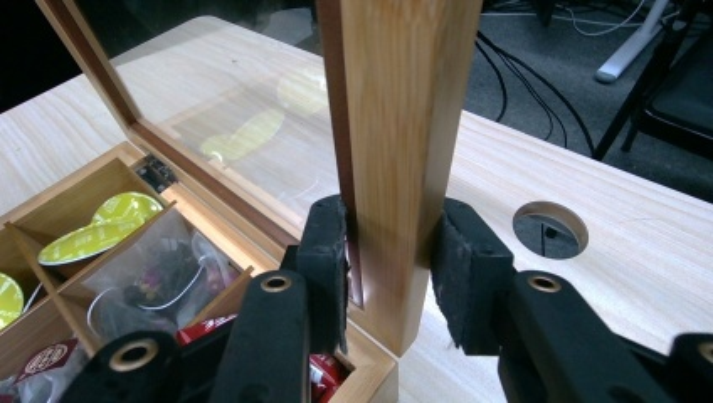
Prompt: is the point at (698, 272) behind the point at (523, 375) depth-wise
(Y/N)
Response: Y.

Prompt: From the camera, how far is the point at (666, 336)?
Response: 21 cm.

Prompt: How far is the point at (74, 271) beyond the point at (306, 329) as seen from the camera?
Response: 13 cm.

